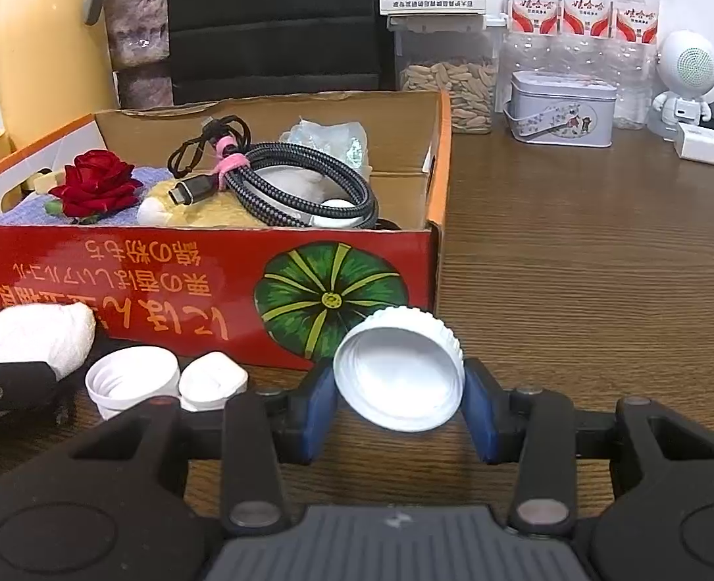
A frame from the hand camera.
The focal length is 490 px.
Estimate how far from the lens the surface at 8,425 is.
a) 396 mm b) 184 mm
b)

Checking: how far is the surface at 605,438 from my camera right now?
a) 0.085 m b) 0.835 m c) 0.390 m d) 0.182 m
a)

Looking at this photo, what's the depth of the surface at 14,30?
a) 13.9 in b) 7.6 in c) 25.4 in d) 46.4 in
a)

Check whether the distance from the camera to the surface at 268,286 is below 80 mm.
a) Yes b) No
b)

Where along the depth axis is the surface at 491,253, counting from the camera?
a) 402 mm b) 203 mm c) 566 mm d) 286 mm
d)

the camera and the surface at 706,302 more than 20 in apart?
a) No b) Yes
a)

